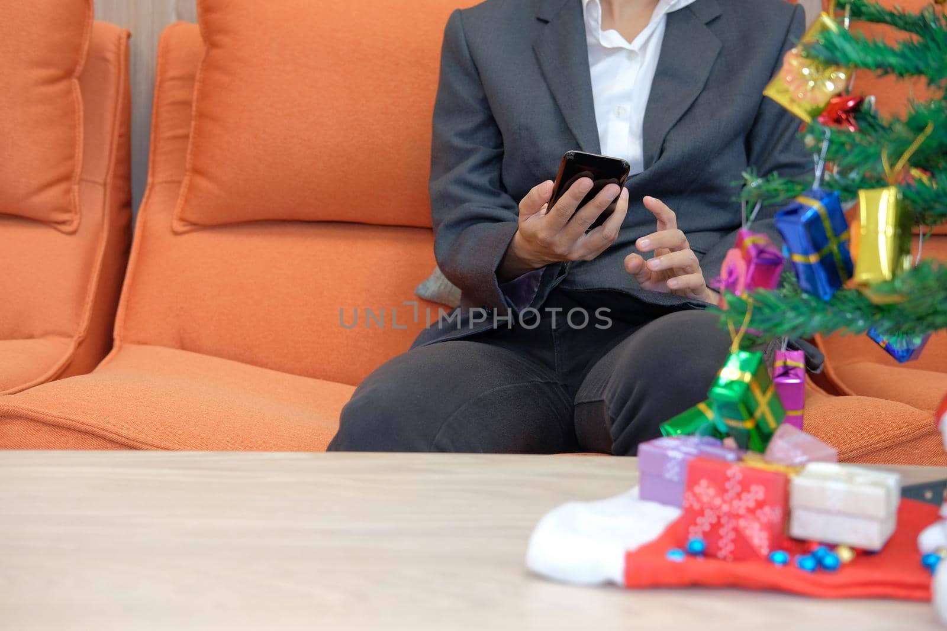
- Could you estimate how far the dark gray trousers is from the camera, in metres? Round it. Answer in JSON.
- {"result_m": 1.4}
- Report the depth value at the surface at (653, 162). Report lengths in metres. Round it. Answer in JSON.
- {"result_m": 1.6}
- The surface at (741, 517) and the dark gray trousers at (539, 385): distance, in metres? Round it. Answer in JSON.
- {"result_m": 0.6}
- Which is nearer in depth, the surface at (741, 517) or the surface at (528, 59)? Answer in JSON.
- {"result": "surface at (741, 517)"}
- What's the depth to the surface at (445, 117), in metres? Round it. Answer in JSON.
- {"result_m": 1.7}
- What is the Euclidean distance between the surface at (528, 59) and the surface at (653, 162), in metres? Round it. Answer in JSON.
- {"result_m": 0.2}
